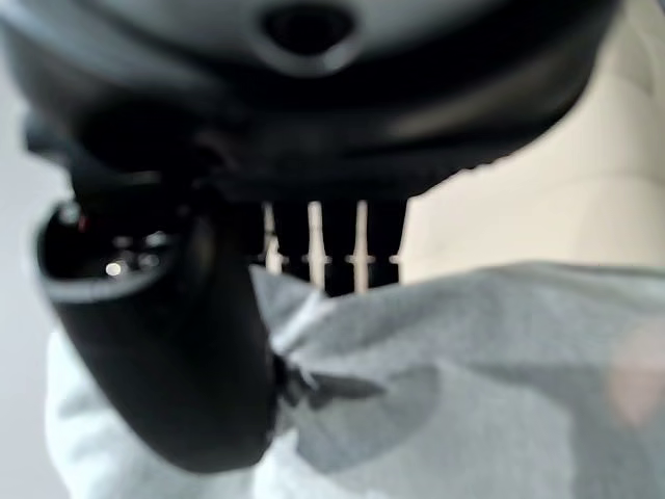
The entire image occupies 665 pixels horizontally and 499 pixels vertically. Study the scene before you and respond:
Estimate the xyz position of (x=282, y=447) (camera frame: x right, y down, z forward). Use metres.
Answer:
(-0.018, 0.068, 0.115)

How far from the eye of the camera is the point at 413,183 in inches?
2.92

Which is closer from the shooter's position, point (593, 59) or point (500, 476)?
point (593, 59)

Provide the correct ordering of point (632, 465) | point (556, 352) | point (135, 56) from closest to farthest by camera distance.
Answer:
point (135, 56) < point (632, 465) < point (556, 352)

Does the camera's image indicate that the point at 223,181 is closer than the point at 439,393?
Yes

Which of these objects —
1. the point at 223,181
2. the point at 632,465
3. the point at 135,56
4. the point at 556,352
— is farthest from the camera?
the point at 556,352

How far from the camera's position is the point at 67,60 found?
0.045m

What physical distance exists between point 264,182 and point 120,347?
0.164 feet

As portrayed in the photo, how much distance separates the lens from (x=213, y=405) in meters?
0.087

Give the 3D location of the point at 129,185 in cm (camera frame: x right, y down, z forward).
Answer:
(-4.2, -1.6, 6.6)

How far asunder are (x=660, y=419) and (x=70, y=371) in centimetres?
21.2

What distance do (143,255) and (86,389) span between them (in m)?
0.080

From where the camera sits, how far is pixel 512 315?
4.95 inches

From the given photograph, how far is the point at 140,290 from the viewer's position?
6.7 centimetres

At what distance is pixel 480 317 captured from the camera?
0.123 metres

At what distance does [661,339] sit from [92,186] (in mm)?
201

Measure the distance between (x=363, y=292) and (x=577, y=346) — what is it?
88 millimetres

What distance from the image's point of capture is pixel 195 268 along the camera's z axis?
0.072m

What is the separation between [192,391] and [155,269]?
0.035m

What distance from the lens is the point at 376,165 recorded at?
6.7 centimetres

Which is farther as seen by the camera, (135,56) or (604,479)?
(604,479)

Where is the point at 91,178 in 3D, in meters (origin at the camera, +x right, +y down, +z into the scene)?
(-0.048, -0.016, 0.062)

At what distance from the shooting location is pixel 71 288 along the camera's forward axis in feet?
0.207
